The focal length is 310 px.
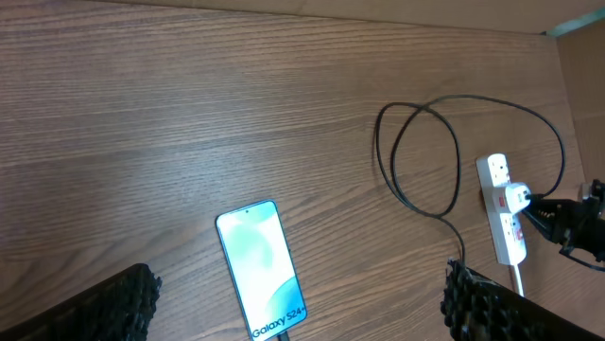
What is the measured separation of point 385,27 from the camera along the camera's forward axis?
516 millimetres

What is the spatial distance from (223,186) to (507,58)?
0.679 metres

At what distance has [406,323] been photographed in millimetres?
468

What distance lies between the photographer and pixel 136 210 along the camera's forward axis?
0.325 metres

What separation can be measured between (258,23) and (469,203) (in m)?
0.472

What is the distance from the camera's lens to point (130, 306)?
0.083 metres

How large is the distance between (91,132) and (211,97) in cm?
13.2

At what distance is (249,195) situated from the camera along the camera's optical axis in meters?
0.380

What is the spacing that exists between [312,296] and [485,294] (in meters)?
0.355

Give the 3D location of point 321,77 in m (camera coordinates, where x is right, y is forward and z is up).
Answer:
(0.027, 0.447, 0.136)

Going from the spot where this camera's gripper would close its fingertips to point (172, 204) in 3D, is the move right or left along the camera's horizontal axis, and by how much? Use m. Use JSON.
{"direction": "left", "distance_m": 0.144}

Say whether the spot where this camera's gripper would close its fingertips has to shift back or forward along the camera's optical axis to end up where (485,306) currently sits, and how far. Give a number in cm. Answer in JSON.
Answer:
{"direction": "back", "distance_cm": 1.8}

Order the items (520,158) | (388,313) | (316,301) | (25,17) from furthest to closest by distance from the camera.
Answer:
(520,158) > (388,313) > (316,301) > (25,17)

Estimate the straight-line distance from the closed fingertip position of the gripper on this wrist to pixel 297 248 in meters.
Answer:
0.313

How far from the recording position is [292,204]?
40.5cm

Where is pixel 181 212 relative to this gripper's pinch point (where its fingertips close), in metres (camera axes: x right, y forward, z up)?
(-0.136, 0.249, -0.013)

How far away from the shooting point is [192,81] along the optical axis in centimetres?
36.5

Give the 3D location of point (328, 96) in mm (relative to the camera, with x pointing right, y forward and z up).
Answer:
(37, 449, 109)

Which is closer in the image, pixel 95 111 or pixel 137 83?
pixel 95 111

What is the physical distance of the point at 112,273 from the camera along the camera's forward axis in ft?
1.013

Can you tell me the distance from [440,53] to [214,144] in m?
0.459

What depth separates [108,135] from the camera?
1.051ft

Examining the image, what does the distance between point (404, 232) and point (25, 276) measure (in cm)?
46.2

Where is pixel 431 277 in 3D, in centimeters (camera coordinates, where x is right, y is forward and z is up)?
(21.0, 50.1, -17.3)

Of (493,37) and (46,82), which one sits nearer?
(46,82)

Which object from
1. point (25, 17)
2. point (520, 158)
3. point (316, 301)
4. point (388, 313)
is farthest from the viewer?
point (520, 158)

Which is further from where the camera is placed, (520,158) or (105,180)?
(520,158)
